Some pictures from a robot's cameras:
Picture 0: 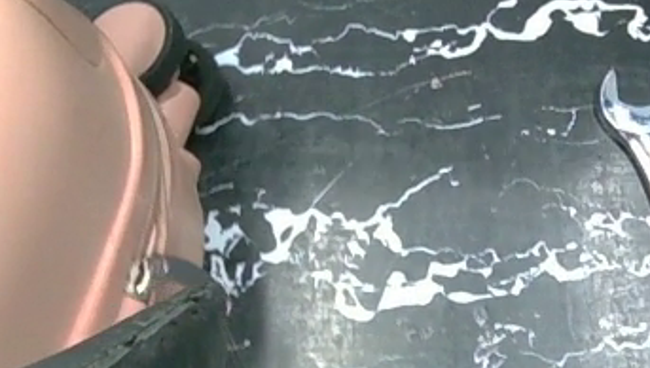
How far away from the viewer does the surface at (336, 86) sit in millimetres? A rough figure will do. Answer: ~442 mm
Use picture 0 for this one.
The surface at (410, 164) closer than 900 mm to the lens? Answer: yes
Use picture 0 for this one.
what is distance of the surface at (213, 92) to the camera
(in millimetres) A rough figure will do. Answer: ~436 mm
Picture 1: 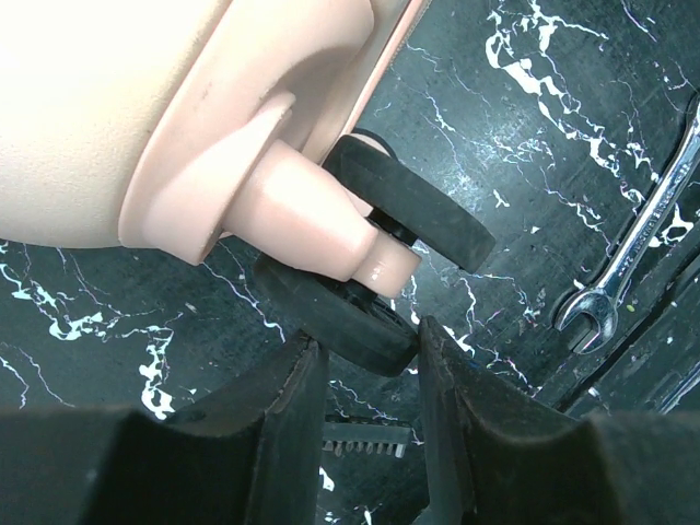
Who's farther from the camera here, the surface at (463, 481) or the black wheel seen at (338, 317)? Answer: the black wheel seen at (338, 317)
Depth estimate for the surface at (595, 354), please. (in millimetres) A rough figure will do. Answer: ~360 mm
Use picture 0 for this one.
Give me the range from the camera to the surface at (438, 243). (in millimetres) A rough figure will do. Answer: ~405 mm
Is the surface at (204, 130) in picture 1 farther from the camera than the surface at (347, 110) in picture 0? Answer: no
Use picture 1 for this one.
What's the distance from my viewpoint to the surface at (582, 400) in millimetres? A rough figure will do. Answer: ~366 mm
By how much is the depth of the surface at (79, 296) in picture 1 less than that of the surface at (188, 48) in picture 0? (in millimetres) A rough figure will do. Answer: 138 mm
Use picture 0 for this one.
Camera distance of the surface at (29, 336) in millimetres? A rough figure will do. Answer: ~238 mm
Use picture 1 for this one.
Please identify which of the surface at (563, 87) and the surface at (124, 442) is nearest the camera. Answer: the surface at (124, 442)
